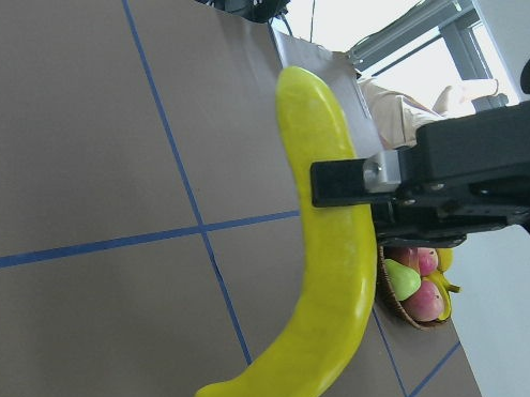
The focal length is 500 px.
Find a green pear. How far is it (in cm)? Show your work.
Location: (405, 278)
Opposite edges: (398, 262), (411, 294)
Span in pixels = √((411 − 398)² + (294 − 262)²) = 35 px
True span ≈ 6.7 cm
Distance = focal length × true span / span in pixels = 500 × 6.7 / 35 = 95.7 cm
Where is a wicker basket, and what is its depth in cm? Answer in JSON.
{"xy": [385, 293], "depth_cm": 98.5}
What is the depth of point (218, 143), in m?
0.77
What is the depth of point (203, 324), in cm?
62.0
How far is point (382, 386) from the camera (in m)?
0.89
